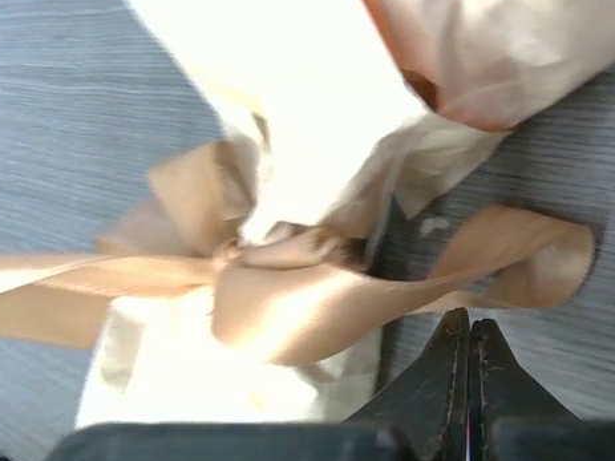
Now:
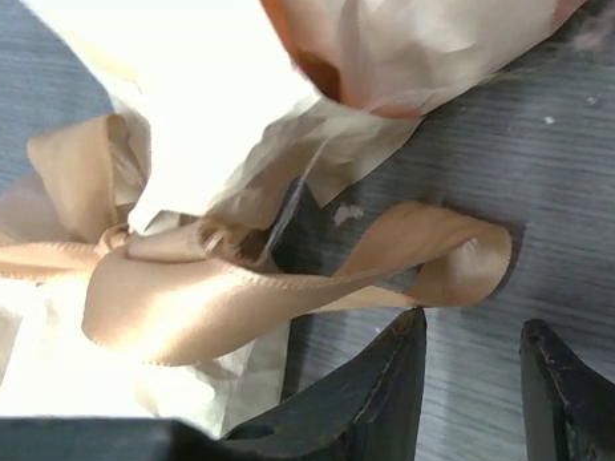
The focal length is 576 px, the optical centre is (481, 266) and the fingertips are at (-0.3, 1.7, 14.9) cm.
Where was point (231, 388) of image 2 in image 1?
[331, 390]
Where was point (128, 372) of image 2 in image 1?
[240, 377]
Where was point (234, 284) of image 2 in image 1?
[343, 286]
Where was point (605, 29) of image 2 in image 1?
out of view
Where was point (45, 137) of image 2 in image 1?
[164, 161]
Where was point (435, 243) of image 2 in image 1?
[520, 245]
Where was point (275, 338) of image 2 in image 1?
[370, 343]
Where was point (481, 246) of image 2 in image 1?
[562, 248]
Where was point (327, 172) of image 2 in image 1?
[417, 184]
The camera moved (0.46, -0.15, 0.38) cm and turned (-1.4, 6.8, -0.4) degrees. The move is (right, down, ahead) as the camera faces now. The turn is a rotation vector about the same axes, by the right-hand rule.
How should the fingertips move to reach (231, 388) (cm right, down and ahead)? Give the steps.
Same point in image 1: (331, 390)
Lens distortion: small
With the camera's turn undone = (331, 390) rotated by (1.4, -6.8, 0.4) degrees = (255, 379)
Disparity in x = 255 − 231 = 24 px
Pixels from centre = 255 − 481 = -226 px
Depth = (focal length × move right − pixels from centre × move ahead) ÷ disparity = (576 × 0.46 − (-226) × 0.38) ÷ 24 = (264.96 − (-85.88)) ÷ 24 = 350.84 ÷ 24 = 14.6 cm
Right of the camera = (x − centre x) × depth ÷ focal length = (231 − 481) × 14.6 ÷ 576 = -6.3 cm
Down from the camera = (y − centre y) × depth ÷ focal length = (388 − 266) × 14.6 ÷ 576 = 3.1 cm
Offset = (right, down, depth) − fingertips = (-6.3, 3.1, 14.6) − (-0.3, 1.7, 14.9) = (-6.0, 1.4, -0.3) cm
Would closing now pinch that exact spot? no
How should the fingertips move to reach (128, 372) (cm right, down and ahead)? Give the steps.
Same point in image 1: (240, 377)
Lens distortion: small, but there's too little parallax to triangulate reliably
Depth by eye ≈ 13.5 cm
Right of the camera = (x − centre x) × depth ÷ focal length = (128 − 481) × 13.5 ÷ 576 = -8.3 cm
Down from the camera = (y − centre y) × depth ÷ focal length = (372 − 266) × 13.5 ÷ 576 = 2.5 cm
Offset = (right, down, depth) − fingertips = (-8.3, 2.5, 13.5) − (-0.3, 1.7, 14.9) = (-8.0, 0.8, -1.4) cm
Would closing now pinch that exact spot? no
